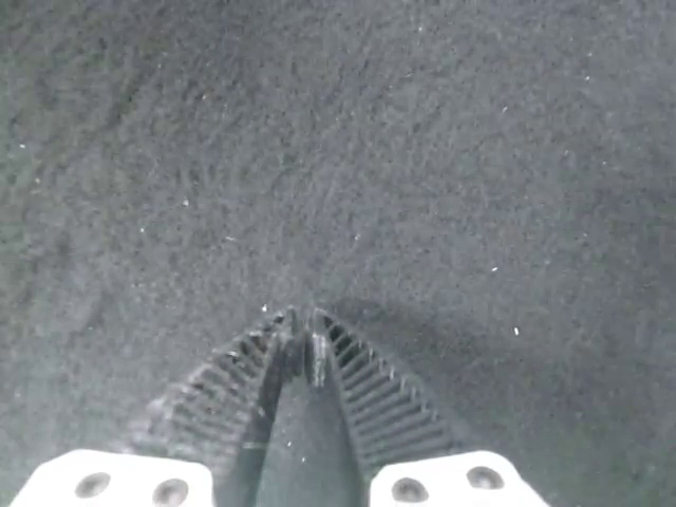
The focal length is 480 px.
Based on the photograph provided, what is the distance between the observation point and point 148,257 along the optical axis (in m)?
0.139

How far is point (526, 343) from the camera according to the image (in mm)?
138

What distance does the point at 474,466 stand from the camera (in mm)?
77

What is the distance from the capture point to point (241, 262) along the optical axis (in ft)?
0.457

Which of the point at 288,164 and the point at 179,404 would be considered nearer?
the point at 179,404

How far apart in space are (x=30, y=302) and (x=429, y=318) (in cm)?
11.5

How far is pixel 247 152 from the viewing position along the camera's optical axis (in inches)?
5.52

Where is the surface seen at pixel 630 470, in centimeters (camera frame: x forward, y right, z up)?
(13.8, 8.6, -6.5)

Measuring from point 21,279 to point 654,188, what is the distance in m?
0.185

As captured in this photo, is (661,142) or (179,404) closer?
(179,404)

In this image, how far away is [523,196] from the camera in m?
0.140

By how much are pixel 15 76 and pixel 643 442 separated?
0.212 meters

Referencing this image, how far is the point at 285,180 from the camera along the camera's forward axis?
0.140 m

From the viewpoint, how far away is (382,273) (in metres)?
0.139

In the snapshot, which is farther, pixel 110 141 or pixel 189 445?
pixel 110 141

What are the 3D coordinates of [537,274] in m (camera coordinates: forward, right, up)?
(0.139, 0.059, -0.008)

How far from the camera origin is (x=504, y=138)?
0.460ft

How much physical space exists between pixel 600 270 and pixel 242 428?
110 mm

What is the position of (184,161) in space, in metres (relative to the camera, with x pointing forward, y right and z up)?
(0.140, -0.043, 0.025)

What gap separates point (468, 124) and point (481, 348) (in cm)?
6.5

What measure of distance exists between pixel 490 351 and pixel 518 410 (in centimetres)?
1.8
